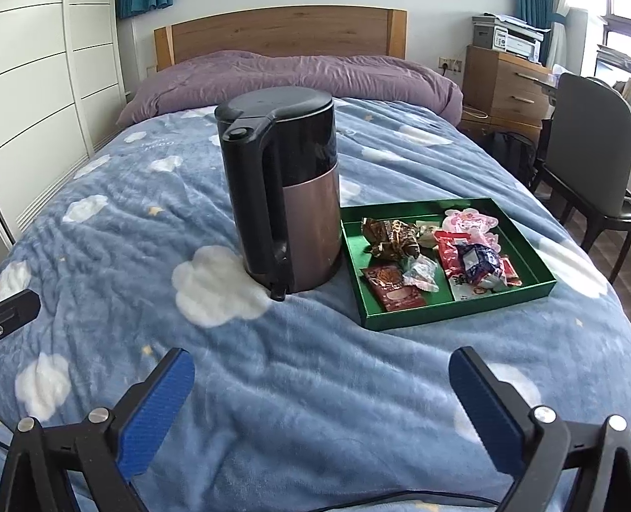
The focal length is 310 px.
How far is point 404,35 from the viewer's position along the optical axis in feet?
4.725

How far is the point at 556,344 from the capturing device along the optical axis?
29.3 centimetres

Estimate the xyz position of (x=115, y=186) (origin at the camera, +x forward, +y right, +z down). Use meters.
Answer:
(0.654, -0.516, -0.181)

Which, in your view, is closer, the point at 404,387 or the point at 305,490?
the point at 305,490

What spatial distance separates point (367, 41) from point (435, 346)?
1.832m

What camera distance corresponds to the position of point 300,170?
0.980 ft

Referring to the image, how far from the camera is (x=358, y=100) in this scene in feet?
3.723

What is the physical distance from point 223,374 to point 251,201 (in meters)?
0.189

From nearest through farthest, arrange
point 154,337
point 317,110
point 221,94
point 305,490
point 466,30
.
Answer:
point 305,490
point 317,110
point 154,337
point 221,94
point 466,30

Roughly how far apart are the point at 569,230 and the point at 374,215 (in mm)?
1554

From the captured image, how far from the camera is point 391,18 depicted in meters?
1.373

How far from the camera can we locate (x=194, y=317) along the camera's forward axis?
1.192ft

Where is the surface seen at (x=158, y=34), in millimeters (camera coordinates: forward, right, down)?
(1351, -985, -1388)

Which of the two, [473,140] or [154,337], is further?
[473,140]

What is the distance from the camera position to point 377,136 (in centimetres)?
81.5

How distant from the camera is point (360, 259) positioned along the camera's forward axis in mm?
442

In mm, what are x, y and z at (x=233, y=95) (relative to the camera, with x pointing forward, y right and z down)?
(1168, -357, -697)

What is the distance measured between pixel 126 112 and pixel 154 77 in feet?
0.926

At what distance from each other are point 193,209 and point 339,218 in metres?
0.294

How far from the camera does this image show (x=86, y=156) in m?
1.220

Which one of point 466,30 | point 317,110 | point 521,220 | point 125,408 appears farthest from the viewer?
point 466,30

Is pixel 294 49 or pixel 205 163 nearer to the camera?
pixel 205 163

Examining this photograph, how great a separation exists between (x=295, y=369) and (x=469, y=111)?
1803 mm
